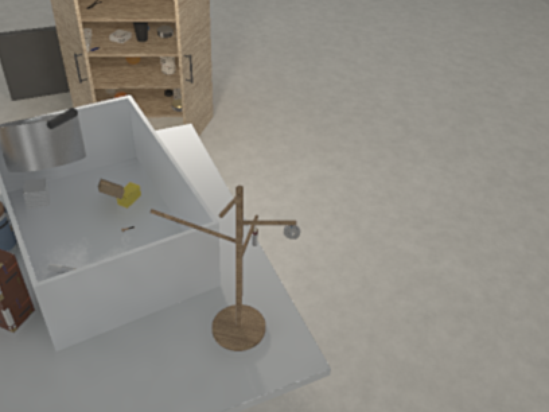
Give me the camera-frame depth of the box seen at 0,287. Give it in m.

Roughly 1.24 metres.

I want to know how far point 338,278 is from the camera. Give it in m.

Roughly 2.35 metres.

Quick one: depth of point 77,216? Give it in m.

Roughly 1.61 metres.

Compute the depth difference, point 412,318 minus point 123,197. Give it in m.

Roughly 0.59 metres.

